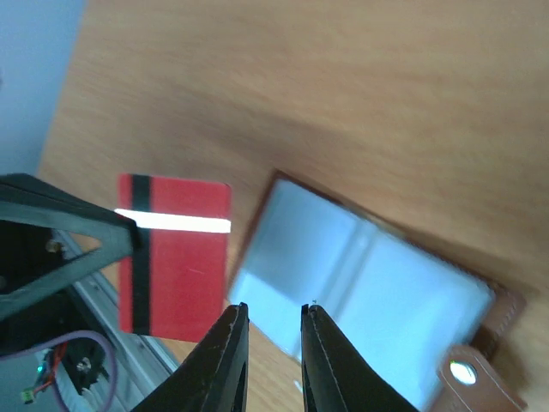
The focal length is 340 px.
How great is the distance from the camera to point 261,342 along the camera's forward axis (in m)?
0.229

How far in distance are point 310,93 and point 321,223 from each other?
9.2 cm

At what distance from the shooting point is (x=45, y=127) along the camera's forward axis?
58.1cm

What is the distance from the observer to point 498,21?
16.6 centimetres

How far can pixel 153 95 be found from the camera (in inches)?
13.70

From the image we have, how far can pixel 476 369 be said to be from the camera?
14.0 centimetres

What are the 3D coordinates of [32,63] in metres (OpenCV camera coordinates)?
(-0.384, -0.225, 0.534)

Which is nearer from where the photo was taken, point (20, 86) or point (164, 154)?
point (164, 154)

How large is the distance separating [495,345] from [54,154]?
1.852 ft

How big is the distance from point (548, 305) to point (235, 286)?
16.9 cm

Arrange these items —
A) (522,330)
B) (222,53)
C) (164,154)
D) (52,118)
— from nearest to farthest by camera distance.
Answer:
(522,330), (222,53), (164,154), (52,118)

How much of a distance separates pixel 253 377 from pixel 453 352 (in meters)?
0.135

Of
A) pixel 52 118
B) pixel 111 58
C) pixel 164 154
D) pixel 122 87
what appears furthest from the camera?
pixel 52 118

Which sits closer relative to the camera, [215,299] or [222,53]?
[215,299]

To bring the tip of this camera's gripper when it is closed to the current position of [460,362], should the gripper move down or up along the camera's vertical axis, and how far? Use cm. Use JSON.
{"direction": "down", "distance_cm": 3.5}

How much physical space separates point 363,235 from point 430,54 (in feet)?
0.349

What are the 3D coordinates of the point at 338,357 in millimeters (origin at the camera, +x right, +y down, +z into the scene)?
(13, 29, 63)

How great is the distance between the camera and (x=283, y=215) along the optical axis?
0.702 feet

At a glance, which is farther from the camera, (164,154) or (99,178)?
(99,178)

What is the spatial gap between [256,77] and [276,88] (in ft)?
0.084

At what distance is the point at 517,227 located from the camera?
0.495ft

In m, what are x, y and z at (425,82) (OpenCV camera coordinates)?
(0.084, -0.066, 0.183)

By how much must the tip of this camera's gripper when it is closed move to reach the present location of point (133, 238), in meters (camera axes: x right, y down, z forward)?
(-0.066, -0.017, 0.063)

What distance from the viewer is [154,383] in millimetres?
292

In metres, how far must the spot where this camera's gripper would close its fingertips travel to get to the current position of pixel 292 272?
0.111

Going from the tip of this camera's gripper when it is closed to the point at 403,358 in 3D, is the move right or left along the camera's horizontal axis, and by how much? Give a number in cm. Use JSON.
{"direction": "right", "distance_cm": 6.2}

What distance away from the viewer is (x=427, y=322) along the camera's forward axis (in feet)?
0.514
